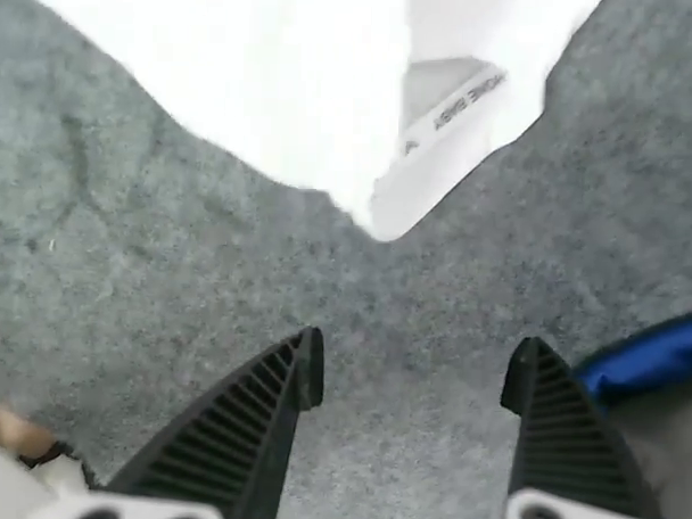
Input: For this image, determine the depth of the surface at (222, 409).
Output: 10cm
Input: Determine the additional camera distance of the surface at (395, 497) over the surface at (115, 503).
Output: 18cm
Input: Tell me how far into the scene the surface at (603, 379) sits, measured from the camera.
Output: 21cm
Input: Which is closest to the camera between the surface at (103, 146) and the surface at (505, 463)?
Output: The surface at (103, 146)
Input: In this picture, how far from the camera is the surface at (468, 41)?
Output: 17cm
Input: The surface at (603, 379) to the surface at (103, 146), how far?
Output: 21cm
